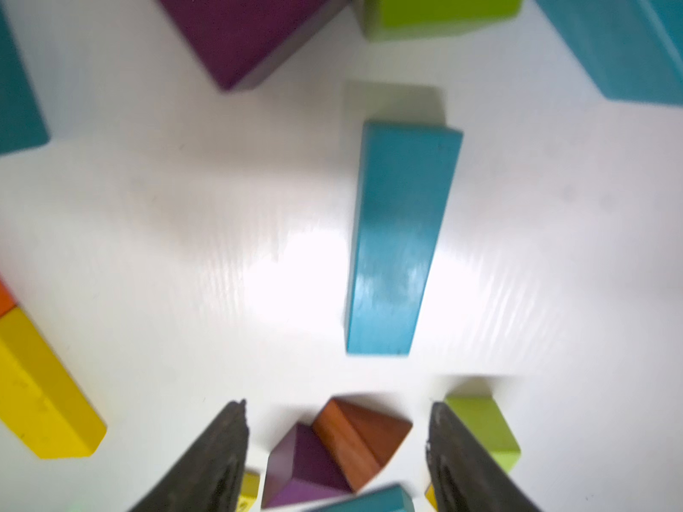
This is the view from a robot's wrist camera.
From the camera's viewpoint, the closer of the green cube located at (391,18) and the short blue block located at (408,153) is the green cube.
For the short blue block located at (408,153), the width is 2.9 cm.
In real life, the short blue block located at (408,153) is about 8.8 cm long.
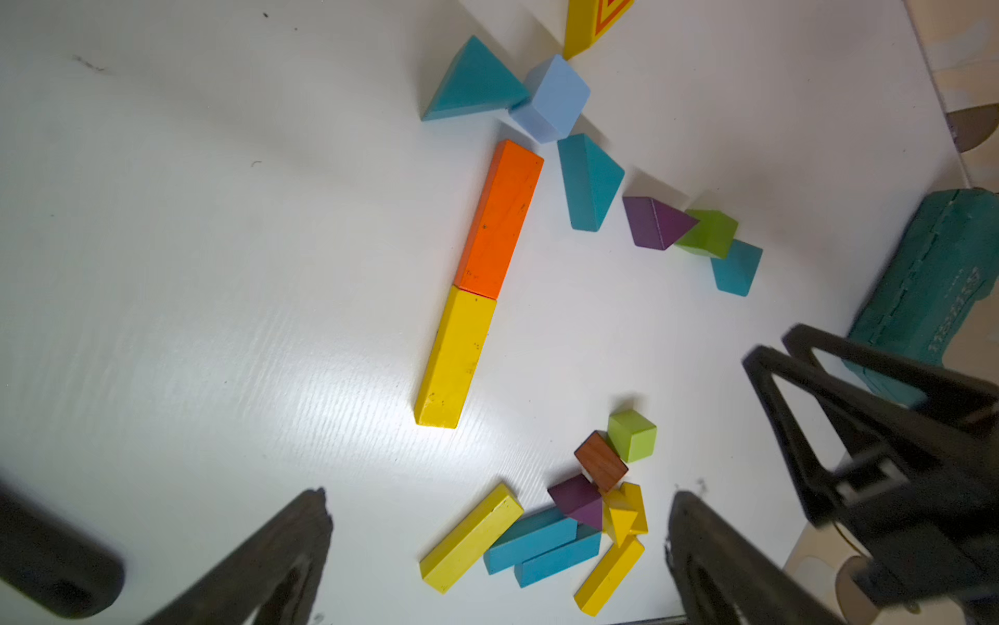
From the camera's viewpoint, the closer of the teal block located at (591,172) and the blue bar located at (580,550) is the teal block.
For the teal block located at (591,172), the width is 3.8 cm.
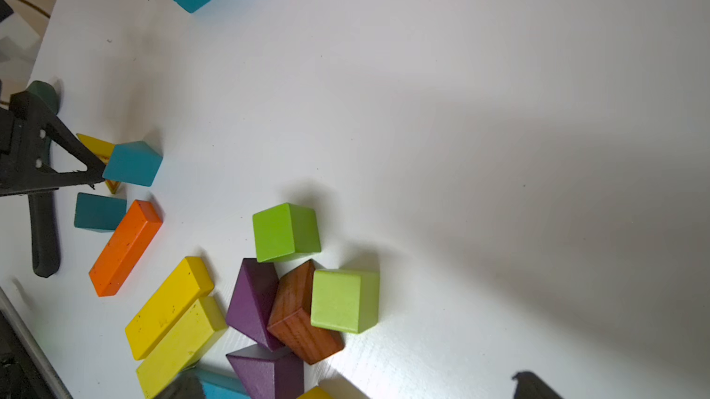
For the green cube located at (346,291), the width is 3.9 cm.
